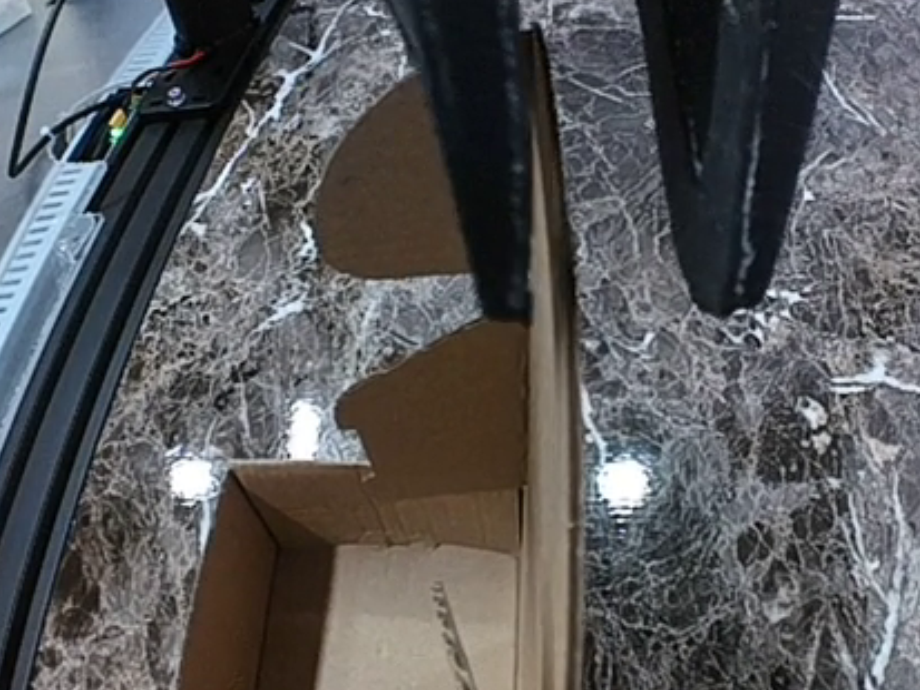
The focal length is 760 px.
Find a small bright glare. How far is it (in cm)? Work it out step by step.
Position in the image: (622, 479)
Edges: (623, 457), (623, 513)
Size in pixels = 513 - 457 = 56 px
Real size ≈ 2.4 cm
Distance from the camera = focal length · real size / size in pixels = 760 · 2.4 / 56 = 32.6 cm
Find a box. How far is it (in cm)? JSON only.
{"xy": [317, 673], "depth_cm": 25.5}
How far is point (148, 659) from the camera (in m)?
0.263
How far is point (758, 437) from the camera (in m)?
0.313
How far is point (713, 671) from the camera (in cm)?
25.5
